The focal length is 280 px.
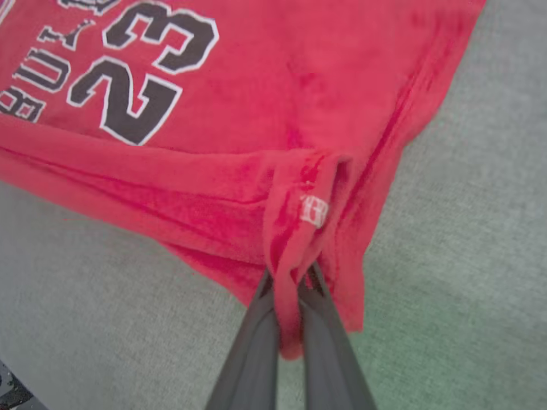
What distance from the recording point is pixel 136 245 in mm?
155

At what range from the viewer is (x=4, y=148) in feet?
0.604

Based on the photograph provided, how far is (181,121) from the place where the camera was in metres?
0.156

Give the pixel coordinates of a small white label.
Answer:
(314, 211)

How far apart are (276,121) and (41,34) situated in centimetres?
20.2

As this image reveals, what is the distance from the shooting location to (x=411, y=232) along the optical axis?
0.400ft

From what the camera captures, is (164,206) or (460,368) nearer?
(460,368)

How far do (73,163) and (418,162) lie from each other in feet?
0.610

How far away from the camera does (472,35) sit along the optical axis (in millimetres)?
141

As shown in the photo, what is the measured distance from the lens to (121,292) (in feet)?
0.507

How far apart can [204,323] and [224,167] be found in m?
0.076

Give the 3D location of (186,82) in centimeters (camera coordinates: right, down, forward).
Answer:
(-5.0, -7.0, 16.1)

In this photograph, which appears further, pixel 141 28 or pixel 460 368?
pixel 141 28

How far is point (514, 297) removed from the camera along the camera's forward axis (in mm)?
108

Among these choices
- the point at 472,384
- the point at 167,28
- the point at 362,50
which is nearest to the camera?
the point at 472,384

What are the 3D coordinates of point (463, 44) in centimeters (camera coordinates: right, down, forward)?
(9.3, -7.9, 13.1)

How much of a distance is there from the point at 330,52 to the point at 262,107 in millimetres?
43

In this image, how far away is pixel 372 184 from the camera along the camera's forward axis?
12.3cm
